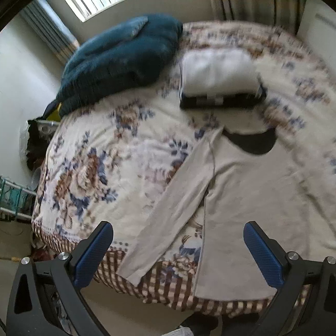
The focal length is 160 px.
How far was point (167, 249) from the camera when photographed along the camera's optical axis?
391mm

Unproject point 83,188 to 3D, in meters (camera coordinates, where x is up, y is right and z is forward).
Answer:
(-0.076, -0.335, 0.570)

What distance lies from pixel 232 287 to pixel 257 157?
36.6cm

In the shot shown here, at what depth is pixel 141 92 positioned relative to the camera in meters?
0.668

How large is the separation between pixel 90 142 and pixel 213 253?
64.1cm

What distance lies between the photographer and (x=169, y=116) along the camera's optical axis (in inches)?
21.99

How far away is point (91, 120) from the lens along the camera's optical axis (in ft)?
2.376

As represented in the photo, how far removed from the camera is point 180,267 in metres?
0.361

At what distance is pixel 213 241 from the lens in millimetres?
362

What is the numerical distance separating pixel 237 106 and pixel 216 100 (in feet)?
0.257

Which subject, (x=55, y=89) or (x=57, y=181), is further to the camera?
(x=55, y=89)

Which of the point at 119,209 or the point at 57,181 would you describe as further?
the point at 57,181

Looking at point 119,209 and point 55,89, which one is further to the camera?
point 55,89

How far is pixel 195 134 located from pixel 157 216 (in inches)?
10.82

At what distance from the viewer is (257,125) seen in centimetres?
44.7

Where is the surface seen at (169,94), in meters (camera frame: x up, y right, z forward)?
(0.298, 0.002, 0.606)

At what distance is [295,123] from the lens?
1.321 feet

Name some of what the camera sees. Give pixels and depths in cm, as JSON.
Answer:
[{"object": "teal plush blanket", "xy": [122, 59], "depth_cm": 62.3}, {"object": "floral bedspread", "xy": [99, 160], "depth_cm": 59.1}, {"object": "pale grey long-sleeved shirt", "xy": [249, 196], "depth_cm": 37.8}]
